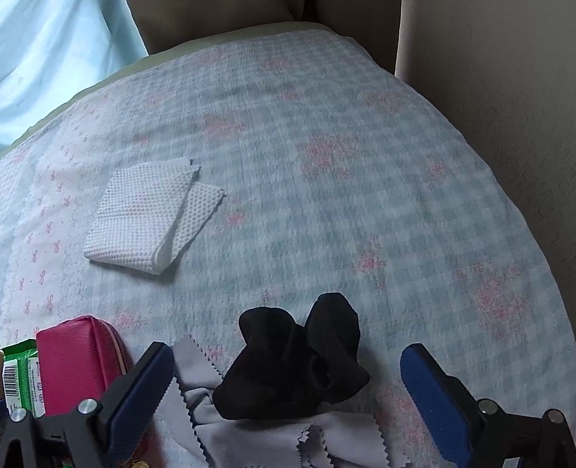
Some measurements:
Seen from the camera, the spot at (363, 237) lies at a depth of 18 cm.
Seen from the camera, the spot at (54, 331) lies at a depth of 13 cm.
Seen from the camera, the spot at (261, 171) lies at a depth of 22 cm.
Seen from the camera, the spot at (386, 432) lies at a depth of 12 cm.
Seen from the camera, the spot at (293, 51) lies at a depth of 34 cm.
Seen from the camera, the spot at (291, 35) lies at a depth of 38 cm.
